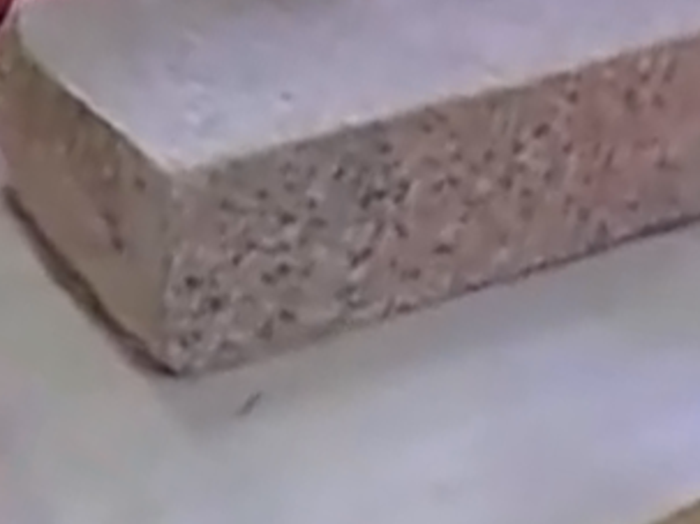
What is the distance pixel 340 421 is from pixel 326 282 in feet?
0.195

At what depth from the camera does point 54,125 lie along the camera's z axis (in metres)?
0.584

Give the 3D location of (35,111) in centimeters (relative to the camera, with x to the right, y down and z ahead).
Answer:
(-10.9, -5.2, 59.6)

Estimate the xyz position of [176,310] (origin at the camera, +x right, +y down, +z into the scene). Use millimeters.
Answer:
(-54, 15, 541)

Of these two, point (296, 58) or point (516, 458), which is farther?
point (296, 58)

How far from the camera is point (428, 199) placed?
58.1 centimetres

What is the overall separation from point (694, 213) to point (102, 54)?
0.225m

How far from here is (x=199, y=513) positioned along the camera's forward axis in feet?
1.629

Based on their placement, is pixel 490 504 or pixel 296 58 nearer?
pixel 490 504

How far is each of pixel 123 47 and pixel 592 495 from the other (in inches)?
8.69

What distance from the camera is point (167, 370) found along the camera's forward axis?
1.848ft

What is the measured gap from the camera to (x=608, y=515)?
0.498 meters

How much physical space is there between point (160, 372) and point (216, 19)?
132mm

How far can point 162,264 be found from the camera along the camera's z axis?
0.536 m

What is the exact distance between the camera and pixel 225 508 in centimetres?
49.7

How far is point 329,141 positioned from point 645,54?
0.123m

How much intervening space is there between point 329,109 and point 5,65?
0.126 m

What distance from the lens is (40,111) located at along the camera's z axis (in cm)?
59.0

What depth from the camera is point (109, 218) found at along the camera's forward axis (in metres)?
0.561

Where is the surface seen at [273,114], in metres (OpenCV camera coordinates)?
(-0.024, -0.047, 0.558)
